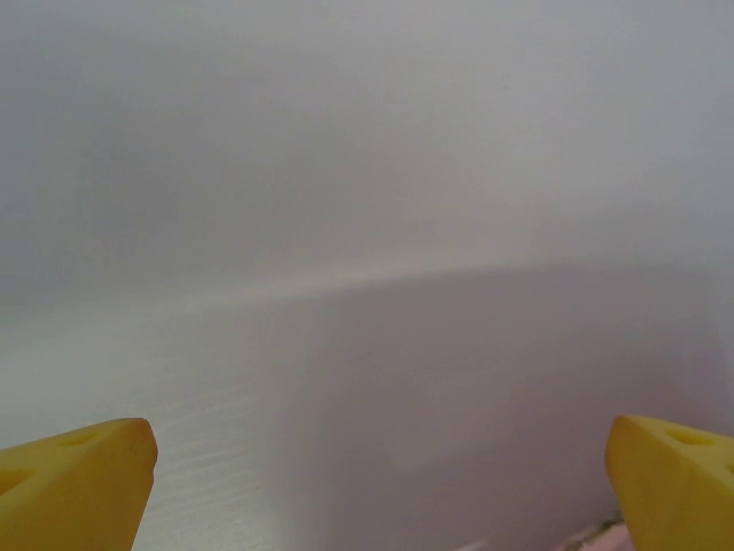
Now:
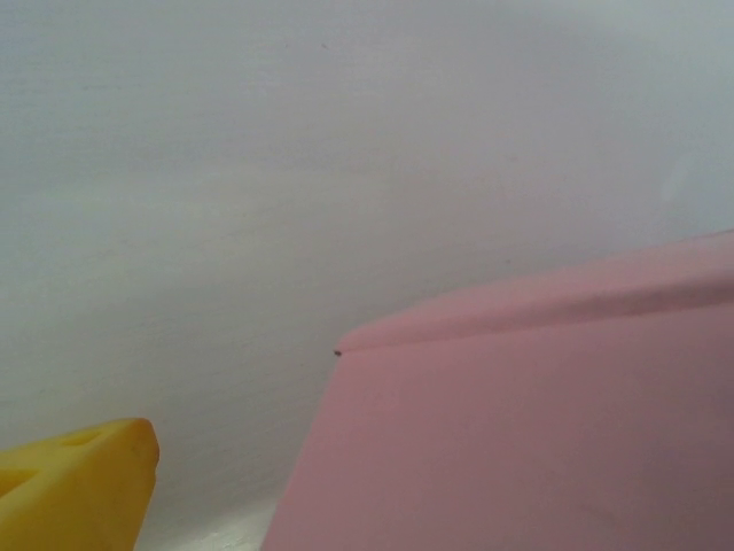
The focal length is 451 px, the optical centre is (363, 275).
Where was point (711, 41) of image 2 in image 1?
[724, 190]
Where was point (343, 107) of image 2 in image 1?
[420, 272]
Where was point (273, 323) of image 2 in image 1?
[362, 422]
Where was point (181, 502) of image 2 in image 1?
[300, 532]
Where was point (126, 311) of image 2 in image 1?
[279, 413]
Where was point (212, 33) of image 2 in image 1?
[342, 227]
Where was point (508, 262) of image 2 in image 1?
[525, 381]
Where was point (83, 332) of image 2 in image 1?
[255, 425]
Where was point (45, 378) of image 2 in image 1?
[234, 452]
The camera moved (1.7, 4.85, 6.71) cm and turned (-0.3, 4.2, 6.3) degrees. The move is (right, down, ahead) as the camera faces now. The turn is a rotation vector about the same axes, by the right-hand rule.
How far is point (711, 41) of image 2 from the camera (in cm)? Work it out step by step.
In image 1: (724, 190)
Lens distortion: small
Without the rotation = (724, 190) rotated by (0.3, -4.2, -6.3) degrees = (662, 157)
Parallax in y = 157 - 41 = 116 px
Pixels from centre = 157 - 275 = -118 px
Depth = (focal length * move down - pixels from centre * move ahead) / parallax = (451 * 4.85 - (-118) * 6.71) / 116 = (2187.35 - (-791.78)) / 116 = 2979.13 / 116 = 25.7 cm
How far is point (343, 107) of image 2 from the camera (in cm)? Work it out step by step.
In image 1: (420, 272)
Lens distortion: small
Without the rotation = (420, 272) rotated by (0.3, -4.2, -6.3) degrees = (386, 265)
Parallax in y = 265 - 107 = 158 px
Pixels from centre = 265 - 275 = -10 px
Depth = (focal length * move down - pixels from centre * move ahead) / parallax = (451 * 4.85 - (-10) * 6.71) / 158 = (2187.35 - (-67.1)) / 158 = 2254.45 / 158 = 14.3 cm
